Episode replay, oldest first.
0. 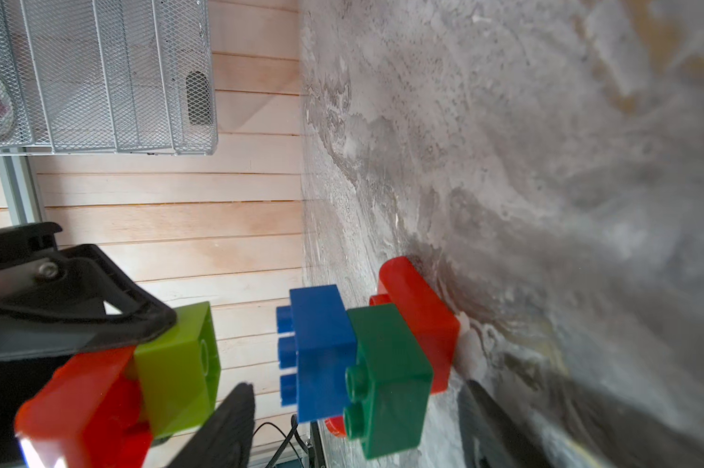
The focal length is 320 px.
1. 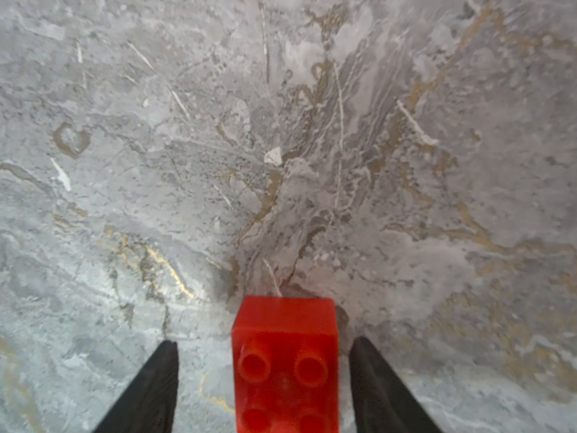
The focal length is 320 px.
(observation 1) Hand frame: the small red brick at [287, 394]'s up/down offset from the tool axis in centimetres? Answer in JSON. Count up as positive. {"up_cm": -1.1}
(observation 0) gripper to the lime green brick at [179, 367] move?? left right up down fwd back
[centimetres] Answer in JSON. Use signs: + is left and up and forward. {"left_cm": 5.6, "up_cm": 0.6, "forward_cm": 0.6}
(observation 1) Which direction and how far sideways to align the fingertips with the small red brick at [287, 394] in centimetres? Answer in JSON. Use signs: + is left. {"left_cm": -0.5}
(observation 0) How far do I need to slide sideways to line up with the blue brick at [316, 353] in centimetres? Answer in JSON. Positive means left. {"left_cm": 1.4}
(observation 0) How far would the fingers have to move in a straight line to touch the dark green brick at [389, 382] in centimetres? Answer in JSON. {"result_cm": 1.4}
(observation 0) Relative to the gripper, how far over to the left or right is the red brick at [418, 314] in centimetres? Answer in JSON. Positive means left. {"left_cm": -2.1}
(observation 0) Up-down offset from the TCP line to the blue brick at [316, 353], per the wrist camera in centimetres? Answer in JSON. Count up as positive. {"up_cm": 1.1}
